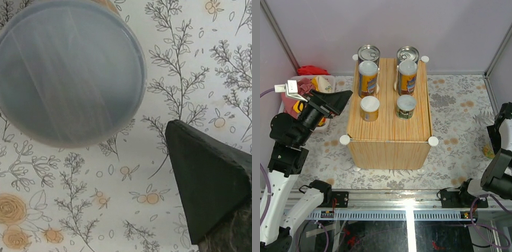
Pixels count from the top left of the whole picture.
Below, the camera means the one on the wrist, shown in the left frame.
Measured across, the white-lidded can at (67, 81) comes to 7.4 centimeters.
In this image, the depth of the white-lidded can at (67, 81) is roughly 13.9 centimeters.
